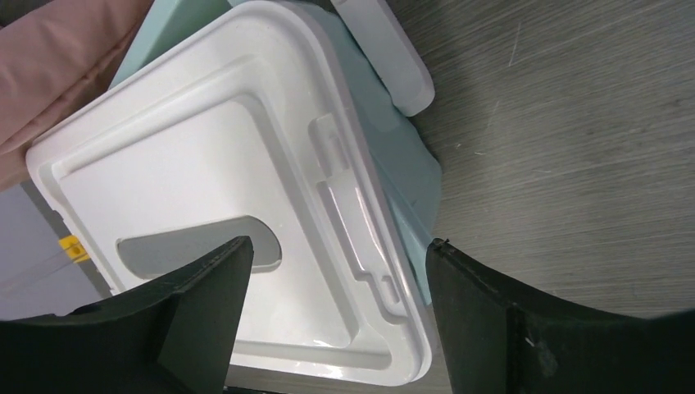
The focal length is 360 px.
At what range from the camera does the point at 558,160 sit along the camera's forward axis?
0.26m

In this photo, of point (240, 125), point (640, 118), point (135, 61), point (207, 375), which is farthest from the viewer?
point (640, 118)

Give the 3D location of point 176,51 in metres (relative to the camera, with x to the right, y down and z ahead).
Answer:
(-0.079, -0.071, 0.167)

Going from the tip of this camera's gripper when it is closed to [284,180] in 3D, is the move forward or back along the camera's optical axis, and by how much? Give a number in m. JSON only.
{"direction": "forward", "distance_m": 0.025}

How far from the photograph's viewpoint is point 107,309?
7.2 cm

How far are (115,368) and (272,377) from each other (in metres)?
0.60

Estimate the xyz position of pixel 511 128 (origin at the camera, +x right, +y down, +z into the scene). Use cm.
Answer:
(12.8, -5.5, 26.8)

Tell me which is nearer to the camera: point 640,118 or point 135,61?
point 135,61

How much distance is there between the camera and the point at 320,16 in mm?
254

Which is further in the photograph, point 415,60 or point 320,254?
point 415,60

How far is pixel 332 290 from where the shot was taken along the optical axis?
19.4 cm

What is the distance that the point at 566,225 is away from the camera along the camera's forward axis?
281 millimetres

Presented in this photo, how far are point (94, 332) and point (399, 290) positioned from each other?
0.14m

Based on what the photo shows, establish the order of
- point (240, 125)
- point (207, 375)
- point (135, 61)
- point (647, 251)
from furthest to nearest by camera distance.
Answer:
point (647, 251) → point (135, 61) → point (240, 125) → point (207, 375)

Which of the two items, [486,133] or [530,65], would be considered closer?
[530,65]

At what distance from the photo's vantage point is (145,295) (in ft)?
0.28

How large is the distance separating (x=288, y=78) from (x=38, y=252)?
877mm

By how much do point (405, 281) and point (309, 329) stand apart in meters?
0.08

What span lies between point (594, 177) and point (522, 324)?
24.5cm

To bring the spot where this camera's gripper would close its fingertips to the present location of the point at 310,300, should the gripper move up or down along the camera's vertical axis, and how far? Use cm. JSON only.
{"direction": "down", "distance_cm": 3.9}

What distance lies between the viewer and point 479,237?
318 mm

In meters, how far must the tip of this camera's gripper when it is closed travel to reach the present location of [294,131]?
0.06

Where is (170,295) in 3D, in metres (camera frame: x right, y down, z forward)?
(-0.041, 0.022, 0.084)

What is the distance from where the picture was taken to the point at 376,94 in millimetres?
273

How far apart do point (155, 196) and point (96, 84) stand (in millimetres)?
99

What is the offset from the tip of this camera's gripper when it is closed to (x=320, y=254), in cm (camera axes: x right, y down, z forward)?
(-0.9, 0.9, 3.6)

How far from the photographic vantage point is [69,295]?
0.77m
